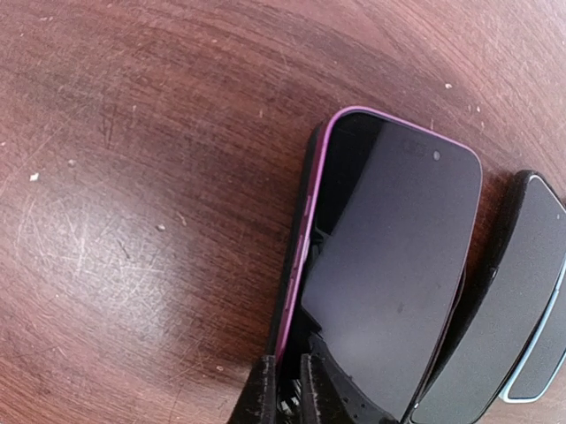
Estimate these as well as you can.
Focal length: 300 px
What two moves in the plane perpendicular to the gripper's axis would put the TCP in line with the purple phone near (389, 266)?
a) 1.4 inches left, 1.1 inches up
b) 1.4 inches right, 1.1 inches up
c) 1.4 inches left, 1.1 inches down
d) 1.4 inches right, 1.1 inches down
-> b) 1.4 inches right, 1.1 inches up
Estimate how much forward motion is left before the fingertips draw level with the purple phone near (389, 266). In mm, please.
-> 22 millimetres.
